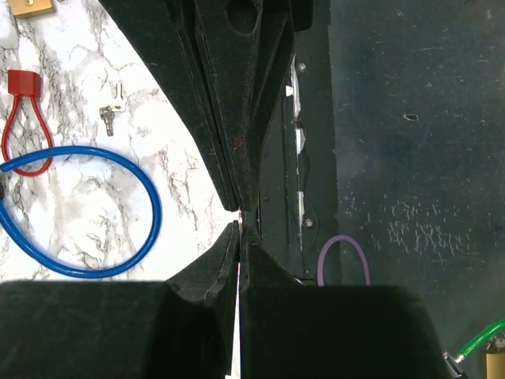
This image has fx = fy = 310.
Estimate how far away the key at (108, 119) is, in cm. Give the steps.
Actual span ≈ 3.5 cm
Edges: (104, 107), (113, 131)
Span in the image = √((113 − 104)² + (131 − 107)²) = 26 px
Depth = focal length × actual span / span in the image = 310 × 3.5 / 26 = 41.7 cm
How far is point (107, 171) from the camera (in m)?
0.435
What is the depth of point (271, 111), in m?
0.137
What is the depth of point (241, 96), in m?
0.097
